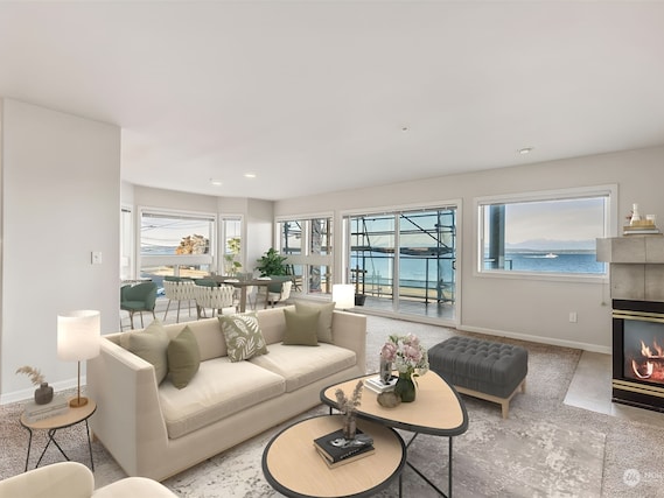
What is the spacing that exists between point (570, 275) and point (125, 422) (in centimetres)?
524

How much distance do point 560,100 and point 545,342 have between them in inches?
135

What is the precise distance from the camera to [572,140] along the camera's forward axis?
3.86 meters

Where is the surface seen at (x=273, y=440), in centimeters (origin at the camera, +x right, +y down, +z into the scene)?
(-30, 100, 177)

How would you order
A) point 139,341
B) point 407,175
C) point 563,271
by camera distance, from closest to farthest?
point 139,341 < point 563,271 < point 407,175

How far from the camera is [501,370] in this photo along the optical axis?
271 cm

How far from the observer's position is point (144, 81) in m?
2.61

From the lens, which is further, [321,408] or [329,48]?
[321,408]

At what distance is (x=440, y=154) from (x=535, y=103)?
5.35 feet

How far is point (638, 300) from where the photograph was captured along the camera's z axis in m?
3.00

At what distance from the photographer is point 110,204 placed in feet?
11.5

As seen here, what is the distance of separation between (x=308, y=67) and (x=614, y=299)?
11.0 ft

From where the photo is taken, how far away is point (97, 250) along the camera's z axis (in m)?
3.43

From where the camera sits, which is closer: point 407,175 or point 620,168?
point 620,168

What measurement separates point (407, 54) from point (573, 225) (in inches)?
159

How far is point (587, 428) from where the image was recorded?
2.57 metres

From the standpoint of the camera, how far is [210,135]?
3.87 meters

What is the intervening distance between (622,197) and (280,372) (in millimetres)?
4679

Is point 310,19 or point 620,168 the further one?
point 620,168

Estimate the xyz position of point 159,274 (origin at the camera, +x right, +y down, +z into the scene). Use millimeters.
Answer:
(-3781, 562, 7468)

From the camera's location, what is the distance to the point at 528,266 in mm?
5113

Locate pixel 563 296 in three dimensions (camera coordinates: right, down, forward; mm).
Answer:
(3219, 667, 4684)

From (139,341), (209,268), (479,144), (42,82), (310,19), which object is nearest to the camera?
(310,19)
